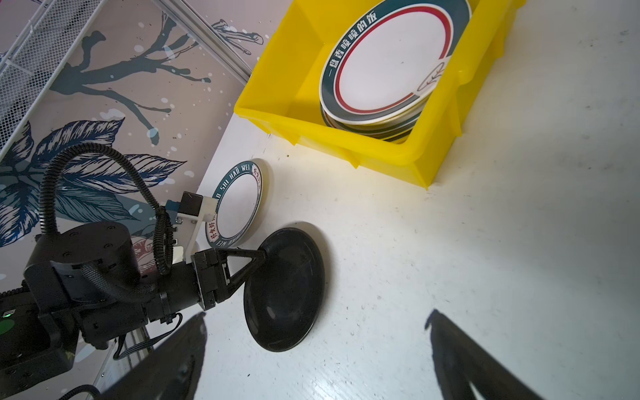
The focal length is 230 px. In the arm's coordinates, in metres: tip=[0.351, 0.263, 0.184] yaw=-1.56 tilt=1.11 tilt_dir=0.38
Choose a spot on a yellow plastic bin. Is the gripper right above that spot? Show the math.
Yellow plastic bin: pixel (278, 102)
Where the gripper would land: (421, 328)
Error right in the image ≈ -0.182 m
Error up in the image ≈ 0.382 m
Image right, in the arm's axes = (cos(yaw), sin(yaw)) = (cos(-1.56), sin(-1.56)) = (0.011, -1.000)
Image up, in the arm's axes = (-sin(yaw), cos(yaw)) = (1.000, 0.011)
Move = error right · image right + error up · image up = -0.182 · (0.011, -1.000) + 0.382 · (1.000, 0.011) = (0.380, 0.186) m
Goal = tip + move = (0.351, 0.263) + (0.380, 0.186) = (0.731, 0.449) m
Distance to move = √(0.380² + 0.186²) = 0.423 m
Lined up (within 0.02 m)? 0.423 ≥ 0.02, so no
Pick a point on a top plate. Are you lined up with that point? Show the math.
Top plate: pixel (385, 65)
Where the gripper would land: (421, 328)
Error right in the image ≈ 0.034 m (as if seen from straight overhead; perspective puts the point's pixel left of the landing spot)
Error up in the image ≈ 0.265 m
Image right, in the arm's axes = (cos(yaw), sin(yaw)) = (cos(-1.56), sin(-1.56)) = (0.011, -1.000)
Image up, in the arm's axes = (-sin(yaw), cos(yaw)) = (1.000, 0.011)
Move = error right · image right + error up · image up = 0.034 · (0.011, -1.000) + 0.265 · (1.000, 0.011) = (0.265, -0.031) m
Goal = tip + move = (0.351, 0.263) + (0.265, -0.031) = (0.616, 0.232) m
Distance to move = √(0.265² + (-0.031)²) = 0.267 m
Lined up (within 0.02 m)? 0.267 ≥ 0.02, so no
